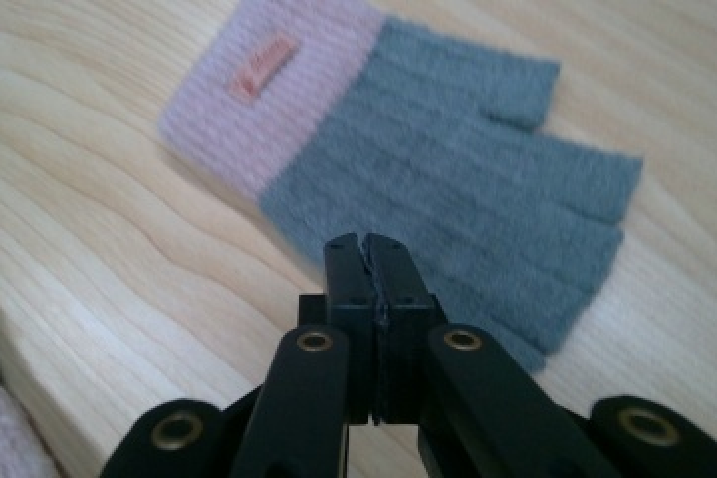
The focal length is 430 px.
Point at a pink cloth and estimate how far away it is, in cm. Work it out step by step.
Pixel: (243, 138)
Endpoints: (219, 38), (324, 114)
Apparent span = sqrt((324 - 219)^2 + (114 - 38)^2) = 130 px
True span: about 4.6 cm
Depth = focal length * true span / apparent span = 430 * 4.6 / 130 = 15.2 cm
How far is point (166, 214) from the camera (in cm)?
15.5
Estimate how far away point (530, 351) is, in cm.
13.3
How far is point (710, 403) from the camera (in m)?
0.129
